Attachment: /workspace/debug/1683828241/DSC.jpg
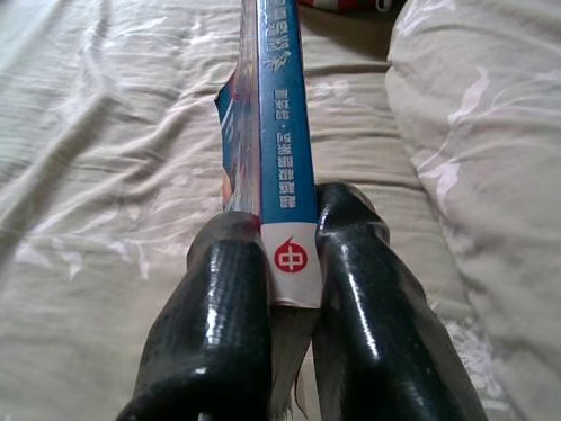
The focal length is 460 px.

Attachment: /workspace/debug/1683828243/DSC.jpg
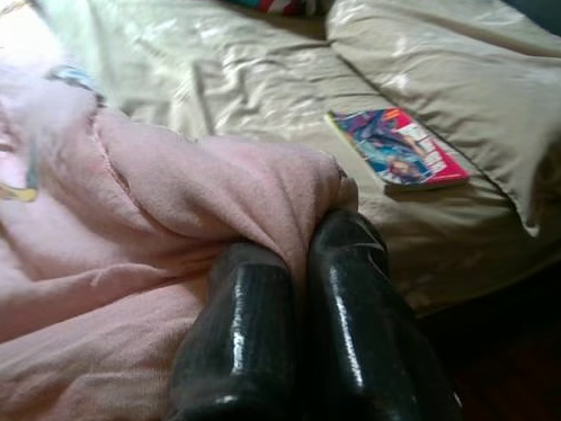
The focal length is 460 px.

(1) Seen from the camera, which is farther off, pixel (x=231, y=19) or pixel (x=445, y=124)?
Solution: pixel (x=231, y=19)
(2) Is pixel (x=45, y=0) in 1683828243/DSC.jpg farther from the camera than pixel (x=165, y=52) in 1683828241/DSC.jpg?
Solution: yep
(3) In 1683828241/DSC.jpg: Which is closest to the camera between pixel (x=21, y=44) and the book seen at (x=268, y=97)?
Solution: book seen at (x=268, y=97)
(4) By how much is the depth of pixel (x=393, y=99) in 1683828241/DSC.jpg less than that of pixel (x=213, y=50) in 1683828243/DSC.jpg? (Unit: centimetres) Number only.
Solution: 42.6
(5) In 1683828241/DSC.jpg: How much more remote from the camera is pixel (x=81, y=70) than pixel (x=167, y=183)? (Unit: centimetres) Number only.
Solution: 14.0
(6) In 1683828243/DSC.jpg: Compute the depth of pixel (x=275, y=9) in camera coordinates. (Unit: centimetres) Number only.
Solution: 109.0
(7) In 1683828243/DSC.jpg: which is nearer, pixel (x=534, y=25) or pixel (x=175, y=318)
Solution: pixel (x=175, y=318)
